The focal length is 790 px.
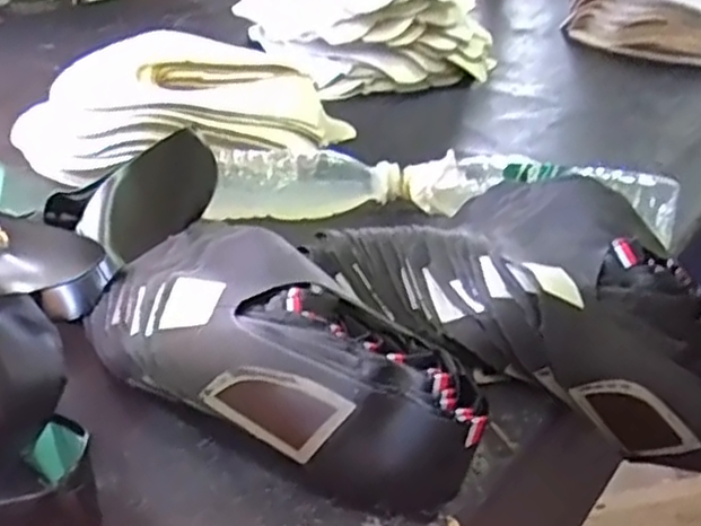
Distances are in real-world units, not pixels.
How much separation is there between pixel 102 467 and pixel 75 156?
41.6 centimetres

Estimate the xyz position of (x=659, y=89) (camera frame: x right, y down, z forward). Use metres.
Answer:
(0.393, -0.220, 1.017)

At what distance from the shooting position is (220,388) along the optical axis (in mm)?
427

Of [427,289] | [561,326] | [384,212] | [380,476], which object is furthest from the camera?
[384,212]

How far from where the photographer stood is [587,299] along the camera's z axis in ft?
1.65

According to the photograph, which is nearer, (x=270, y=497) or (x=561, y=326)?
(x=270, y=497)

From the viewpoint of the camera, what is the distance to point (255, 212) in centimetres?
69.5

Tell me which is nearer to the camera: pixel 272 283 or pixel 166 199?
pixel 272 283

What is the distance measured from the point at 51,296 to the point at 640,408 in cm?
41.0

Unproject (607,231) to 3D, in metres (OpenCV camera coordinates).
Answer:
(0.175, -0.021, 0.541)

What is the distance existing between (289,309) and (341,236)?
122mm

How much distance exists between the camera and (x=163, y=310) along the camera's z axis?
47.9 cm

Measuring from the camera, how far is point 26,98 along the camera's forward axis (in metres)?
0.97

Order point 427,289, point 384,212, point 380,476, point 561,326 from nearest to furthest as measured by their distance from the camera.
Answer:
point 380,476, point 561,326, point 427,289, point 384,212

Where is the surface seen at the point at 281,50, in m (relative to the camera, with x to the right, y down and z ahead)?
(-0.093, -0.287, 1.068)

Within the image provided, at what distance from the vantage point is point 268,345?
1.413 ft

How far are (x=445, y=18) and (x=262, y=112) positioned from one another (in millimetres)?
355

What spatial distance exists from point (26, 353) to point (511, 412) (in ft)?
0.93

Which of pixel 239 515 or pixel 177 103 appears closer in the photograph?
pixel 239 515

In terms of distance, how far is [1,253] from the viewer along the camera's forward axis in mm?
444

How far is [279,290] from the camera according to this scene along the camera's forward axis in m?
0.49

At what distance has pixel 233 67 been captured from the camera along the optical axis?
32.50 inches

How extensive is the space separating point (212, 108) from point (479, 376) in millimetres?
407
